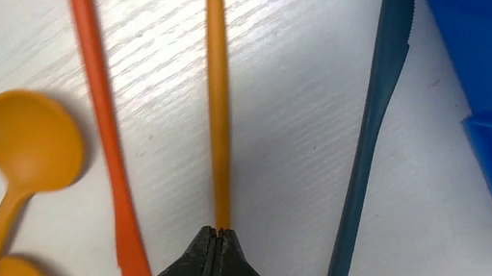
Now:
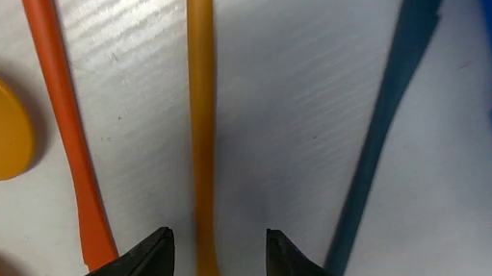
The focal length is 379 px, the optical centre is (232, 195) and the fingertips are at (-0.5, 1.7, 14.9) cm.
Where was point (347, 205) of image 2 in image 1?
[347, 206]
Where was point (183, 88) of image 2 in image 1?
[204, 110]
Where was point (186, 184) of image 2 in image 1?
[206, 192]
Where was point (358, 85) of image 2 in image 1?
[348, 102]
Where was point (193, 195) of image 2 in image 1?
[212, 202]
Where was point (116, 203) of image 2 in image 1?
[146, 211]
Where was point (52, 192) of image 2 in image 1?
[93, 202]
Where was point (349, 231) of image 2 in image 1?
[351, 228]
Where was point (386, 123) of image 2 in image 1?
[374, 133]
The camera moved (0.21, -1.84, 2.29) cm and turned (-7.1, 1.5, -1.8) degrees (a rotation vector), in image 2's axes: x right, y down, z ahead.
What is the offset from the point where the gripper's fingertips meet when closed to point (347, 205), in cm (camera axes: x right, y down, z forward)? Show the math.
Same point in image 1: (347, 206)
Lens distortion: small
With the camera's turn undone = (347, 206) rotated by (7.1, -1.5, 1.8) degrees = (337, 162)
Parallax in y = 162 - 205 = -43 px
Pixels from centre = 162 - 195 = -33 px
Depth = (focal length * move down - pixels from centre * move ahead) / parallax = (379 * (-1.84) - (-33) * 2.29) / (-43) = (-697.36 - (-75.57)) / (-43) = -621.79 / (-43) = 14.5 cm
Right of the camera = (x - centre x) * depth / focal length = (347 - 232) * 14.5 / 379 = 4.4 cm
Down from the camera = (y - centre y) * depth / focal length = (205 - 195) * 14.5 / 379 = 0.4 cm
Offset = (right, down, depth) - fingertips = (4.4, 0.4, 14.5) - (-0.5, 1.7, 14.9) = (4.9, -1.3, -0.4) cm
Would the fingertips close on that exact spot? maybe
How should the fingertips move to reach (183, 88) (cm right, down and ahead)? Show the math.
Same point in image 1: (204, 110)
Lens distortion: small
With the camera's turn undone = (204, 110) rotated by (7.1, -1.5, 1.8) degrees = (196, 58)
Parallax in y = 58 - 88 = -30 px
Pixels from centre = 58 - 195 = -137 px
Depth = (focal length * move down - pixels from centre * move ahead) / parallax = (379 * (-1.84) - (-137) * 2.29) / (-30) = (-697.36 - (-313.73)) / (-30) = -383.63 / (-30) = 12.8 cm
Right of the camera = (x - centre x) * depth / focal length = (183 - 232) * 12.8 / 379 = -1.7 cm
Down from the camera = (y - centre y) * depth / focal length = (88 - 195) * 12.8 / 379 = -3.6 cm
Offset = (right, down, depth) - fingertips = (-1.7, -3.6, 12.8) - (-0.5, 1.7, 14.9) = (-1.2, -5.3, -2.1) cm
Would the fingertips close on that exact spot? no
